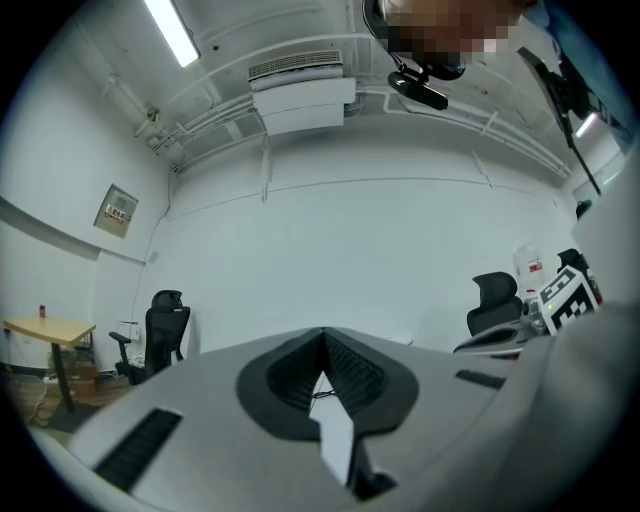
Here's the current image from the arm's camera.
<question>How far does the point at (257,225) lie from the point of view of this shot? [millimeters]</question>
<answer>1251 millimeters, roughly.</answer>
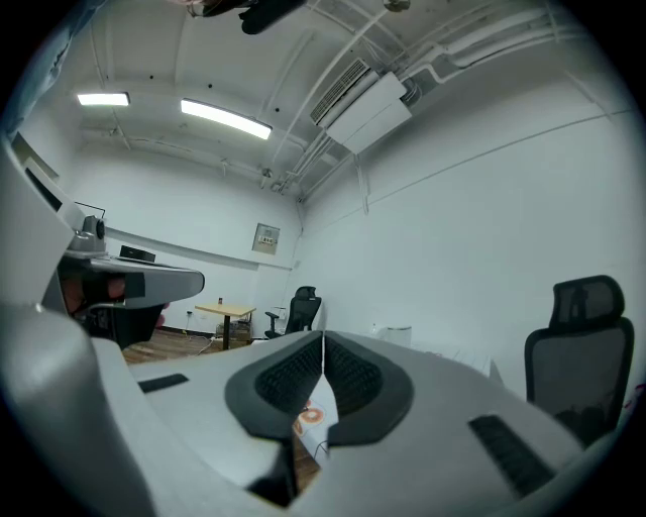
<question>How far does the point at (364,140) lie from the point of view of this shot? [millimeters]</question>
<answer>1485 millimeters, roughly.</answer>
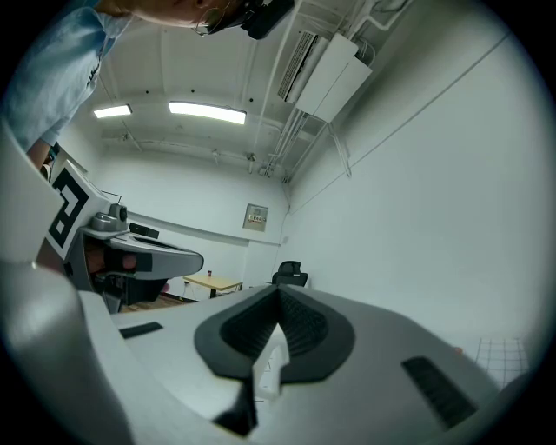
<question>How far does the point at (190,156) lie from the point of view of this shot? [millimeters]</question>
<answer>2436 millimeters, roughly.</answer>
